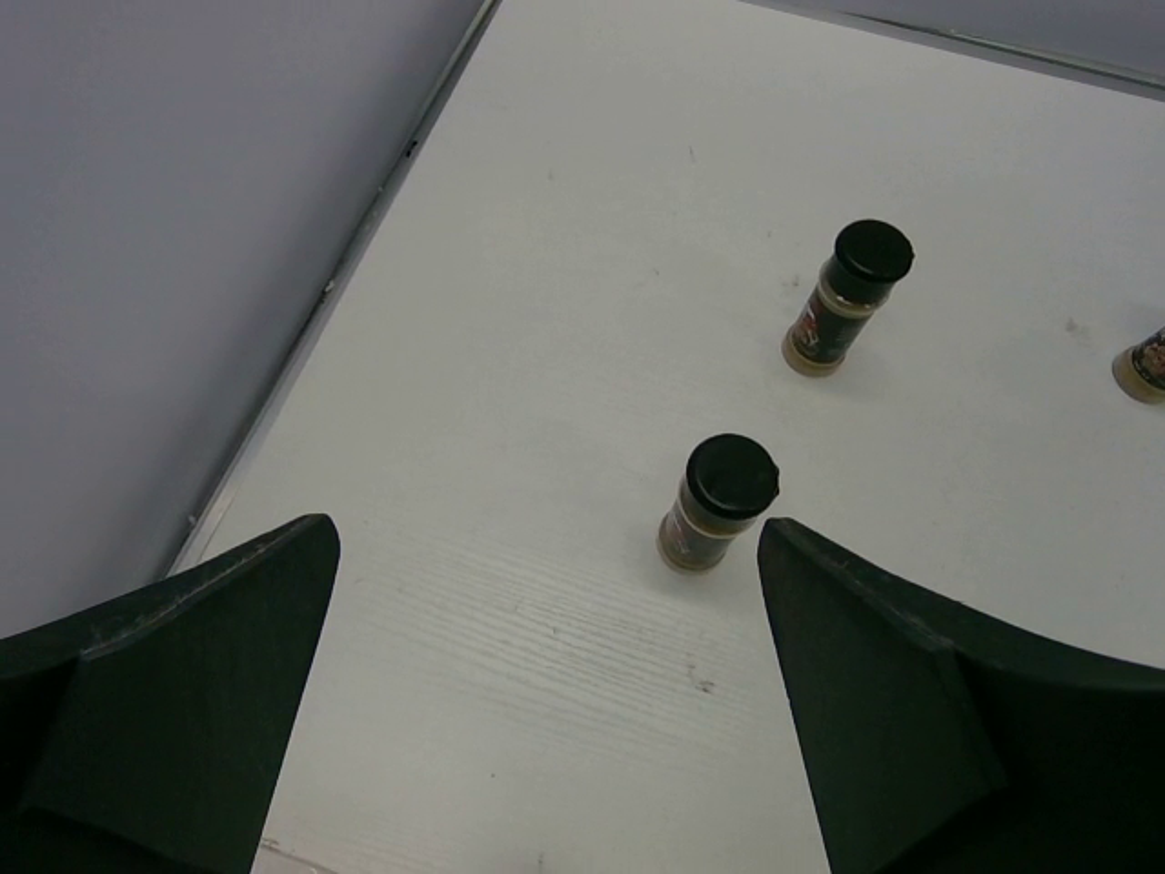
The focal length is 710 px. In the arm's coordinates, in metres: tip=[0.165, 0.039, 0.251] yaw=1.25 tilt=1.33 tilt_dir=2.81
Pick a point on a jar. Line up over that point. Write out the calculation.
Jar: at (871, 259)
Spot straight below the gripper: (550, 683)
Error right in the picture ≈ 0.162 m
Error up in the picture ≈ 0.198 m
Picture right, in the arm's axes = (cos(yaw), sin(yaw)) = (cos(1.25), sin(1.25)) = (0.315, 0.949)
Picture up, in the arm's axes = (-sin(yaw), cos(yaw)) = (-0.949, 0.315)
Move = error right × picture right + error up × picture up = 0.162 × (0.315, 0.949) + 0.198 × (-0.949, 0.315) = (-0.137, 0.216) m
New position = tip + move = (0.165, 0.039) + (-0.137, 0.216) = (0.028, 0.255) m
Distance to move = √((-0.137)² + 0.216²) = 0.256 m
Lined up before the move (within 0.02 m)? 0.256 ≥ 0.02, so no
